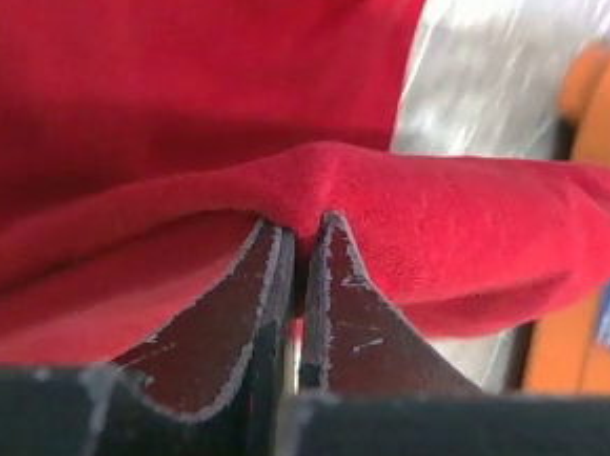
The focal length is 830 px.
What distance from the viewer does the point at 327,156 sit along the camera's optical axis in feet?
0.52

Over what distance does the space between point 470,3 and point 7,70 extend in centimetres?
27.4

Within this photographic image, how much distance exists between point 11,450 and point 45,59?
23.4 cm

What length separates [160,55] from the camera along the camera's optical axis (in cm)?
28.5

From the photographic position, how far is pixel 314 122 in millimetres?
353

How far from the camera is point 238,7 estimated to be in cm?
30.9

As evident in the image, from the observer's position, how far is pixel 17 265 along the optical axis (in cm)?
23.0

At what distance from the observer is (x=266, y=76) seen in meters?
0.33

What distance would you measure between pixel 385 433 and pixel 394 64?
1.201 ft

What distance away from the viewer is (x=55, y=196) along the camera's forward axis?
0.885ft

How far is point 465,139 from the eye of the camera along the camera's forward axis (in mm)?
474

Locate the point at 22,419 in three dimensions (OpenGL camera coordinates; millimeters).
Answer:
(-11, -7, -34)

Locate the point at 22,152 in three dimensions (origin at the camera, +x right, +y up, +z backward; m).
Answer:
(-0.087, 0.024, -0.257)

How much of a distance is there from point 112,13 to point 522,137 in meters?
0.34

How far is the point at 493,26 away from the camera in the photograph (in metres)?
0.46

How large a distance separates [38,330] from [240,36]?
5.69 inches

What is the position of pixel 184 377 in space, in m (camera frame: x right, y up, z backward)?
(-0.011, -0.014, -0.079)
